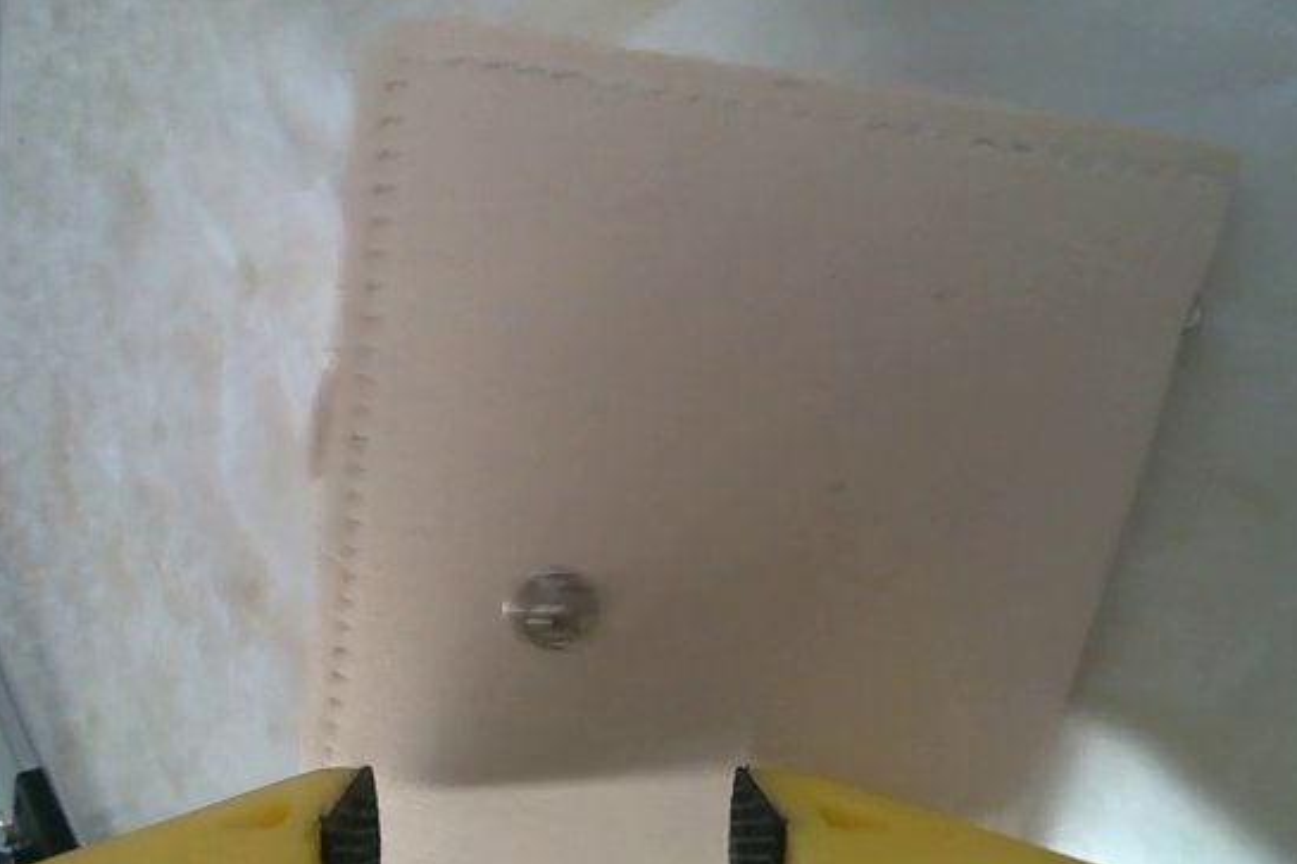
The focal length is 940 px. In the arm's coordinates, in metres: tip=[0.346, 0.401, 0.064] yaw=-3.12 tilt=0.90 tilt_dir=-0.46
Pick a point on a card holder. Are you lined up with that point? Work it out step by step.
Card holder: at (788, 403)
Spot straight below the gripper: (580, 804)
Offset right in the image ~ 0.017 m
Offset up in the image ~ 0.041 m
Image right, in the arm's axes = (cos(yaw), sin(yaw)) = (cos(-3.12), sin(-3.12)) = (-1.000, -0.022)
Image up, in the arm's axes = (-sin(yaw), cos(yaw)) = (0.022, -1.000)
Move = offset right * image right + offset up * image up = 0.017 * (-1.000, -0.022) + 0.041 * (0.022, -1.000) = (-0.016, -0.041) m
Goal = tip + move = (0.346, 0.401) + (-0.016, -0.041) = (0.330, 0.360) m
Length of the move = sqrt((-0.016)**2 + (-0.041)**2) = 0.044 m
Lined up (within 0.02 m)? 0.044 >= 0.02, so no
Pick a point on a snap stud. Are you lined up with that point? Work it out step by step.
Snap stud: at (550, 608)
Spot straight below the gripper: (580, 804)
Offset right in the image ~ -0.001 m
Offset up in the image ~ 0.021 m
Image right, in the arm's axes = (cos(yaw), sin(yaw)) = (cos(-3.12), sin(-3.12)) = (-1.000, -0.022)
Image up, in the arm's axes = (-sin(yaw), cos(yaw)) = (0.022, -1.000)
Move = offset right * image right + offset up * image up = -0.001 * (-1.000, -0.022) + 0.021 * (0.022, -1.000) = (0.001, -0.021) m
Goal = tip + move = (0.346, 0.401) + (0.001, -0.021) = (0.347, 0.380) m
Length of the move = sqrt(0.001**2 + (-0.021)**2) = 0.021 m
Lined up (within 0.02 m)? 0.021 >= 0.02, so no
